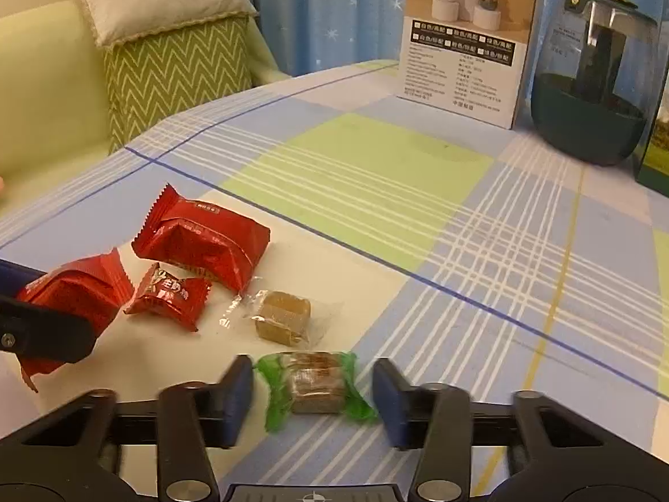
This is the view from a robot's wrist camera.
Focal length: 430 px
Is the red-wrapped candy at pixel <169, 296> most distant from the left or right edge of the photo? right
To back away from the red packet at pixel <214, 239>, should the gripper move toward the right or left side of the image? right
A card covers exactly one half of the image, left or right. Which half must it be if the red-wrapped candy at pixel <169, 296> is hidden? left
